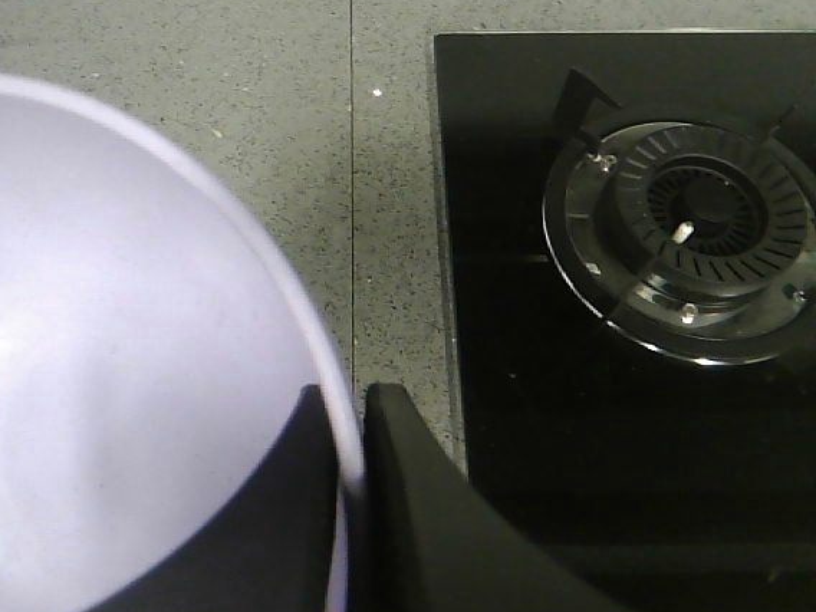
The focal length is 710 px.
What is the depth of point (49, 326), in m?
0.158
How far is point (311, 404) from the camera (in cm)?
10.6
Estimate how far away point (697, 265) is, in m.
0.400
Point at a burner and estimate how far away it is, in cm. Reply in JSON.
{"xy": [680, 232], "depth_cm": 41.6}
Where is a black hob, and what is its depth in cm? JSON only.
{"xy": [632, 184], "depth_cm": 42.3}
